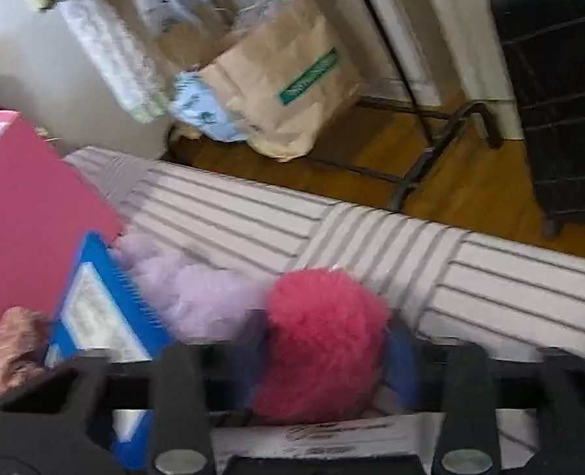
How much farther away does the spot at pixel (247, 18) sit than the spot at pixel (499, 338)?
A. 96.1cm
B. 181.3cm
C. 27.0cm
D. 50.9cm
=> A.
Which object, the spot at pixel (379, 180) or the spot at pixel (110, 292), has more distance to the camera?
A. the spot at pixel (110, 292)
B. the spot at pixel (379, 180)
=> B.
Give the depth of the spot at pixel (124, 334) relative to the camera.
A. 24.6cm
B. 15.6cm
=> B.
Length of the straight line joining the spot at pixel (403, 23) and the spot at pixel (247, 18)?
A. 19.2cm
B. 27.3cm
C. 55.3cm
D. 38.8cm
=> D.
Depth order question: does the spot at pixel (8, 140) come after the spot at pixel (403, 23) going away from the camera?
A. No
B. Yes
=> A.
